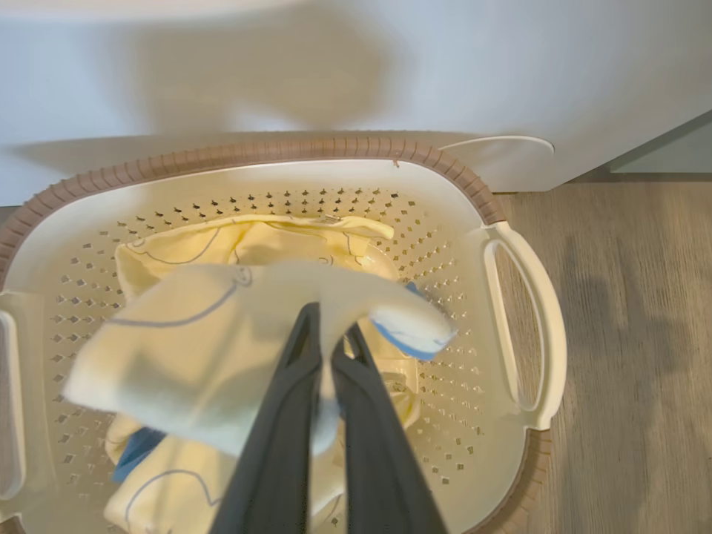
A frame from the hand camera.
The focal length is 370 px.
- Is the washer @ (523, 67) more in the foreground than the surface at (587, 104)? True or false?
- true
- Could you estimate how far the surface at (111, 231) is from the camera? Use cm. Say it as you would aloud.
- twenty-three centimetres
- What's nearer the camera in this picture, the basket @ (227, 157) or the surface at (664, 299)?
- the basket @ (227, 157)
- What is the Euclidean distance between the basket @ (227, 157) and the washer @ (523, 67)? Use cm. Say it as you would aloud.
- fifteen centimetres
- Camera distance of the surface at (687, 31)? Use cm. Say it as you would aloud.
- fourteen centimetres
- So how far is the surface at (696, 84) from the surface at (587, 104)? Use cm. Say it as you would aloud.
- five centimetres
- Tell me the distance between the camera and the surface at (26, 99). Use cm. Say it as you would aloud.
- fifteen centimetres
